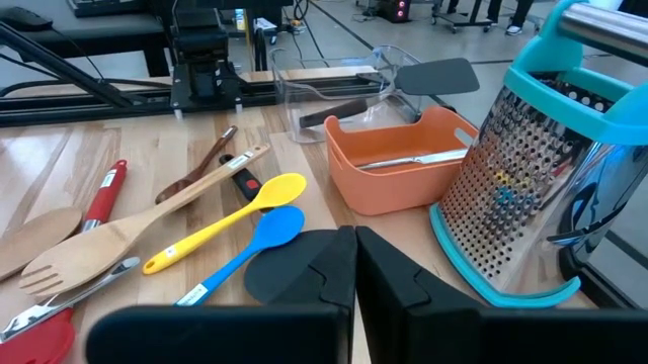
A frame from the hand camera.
So how far away from us is the point at [494, 216] in this picture in millimeters? No need to be exact. Number only. Answer: 309
So how far away from us is the point at [462, 73] in this picture in millimeters? No need to be exact. Number only. Answer: 509
So how far away from us is the point at [519, 208] in this picture in millimeters? No need to be exact. Number only. Answer: 284
So how far away from us is the point at [399, 202] in this picture in millimeters? No need to be exact. Number only. Answer: 412
So how far away from us is the point at [414, 78] in this picture in millimeters? No need to be exact. Number only. Answer: 509
So how far away from us is the point at [260, 213] in this picture in millimeters? No need to be exact. Number only. Answer: 414
What is the true 3D distance from the point at [519, 208] to the point at [399, 202] in millimeters? No need to be exact. Number only. Answer: 148
In three-dimensional space, how far apart are the point at [414, 78] and the point at [75, 62] in millimeters? No need to be exact. Number only. Answer: 750
